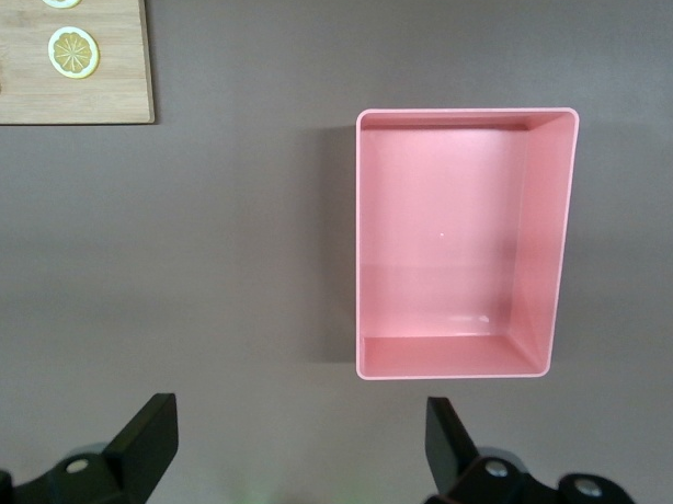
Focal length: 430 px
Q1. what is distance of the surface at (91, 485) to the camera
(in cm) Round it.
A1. 10 cm

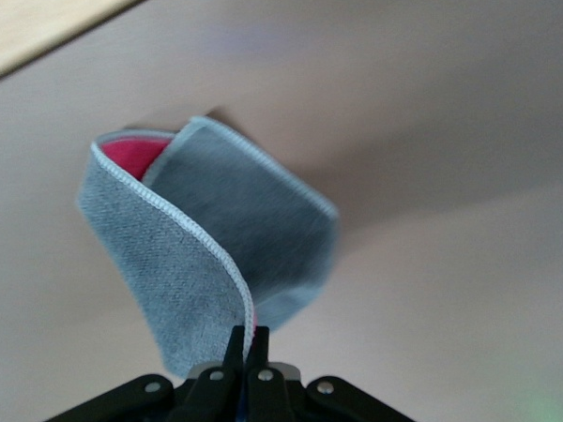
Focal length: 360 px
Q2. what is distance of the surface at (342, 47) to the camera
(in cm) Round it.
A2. 18 cm

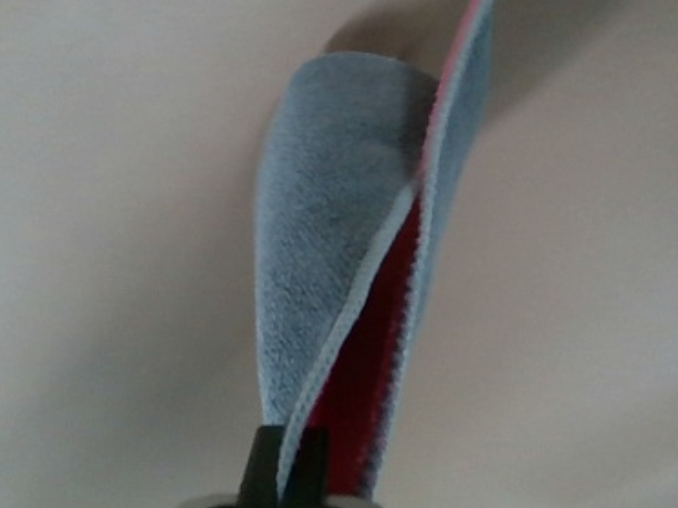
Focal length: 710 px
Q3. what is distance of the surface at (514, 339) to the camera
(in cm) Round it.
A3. 47 cm

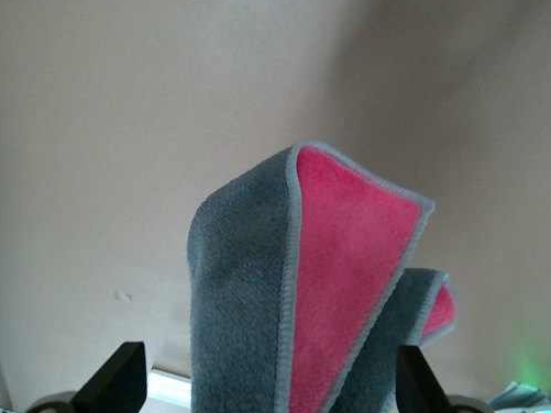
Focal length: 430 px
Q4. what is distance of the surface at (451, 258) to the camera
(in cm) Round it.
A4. 51 cm

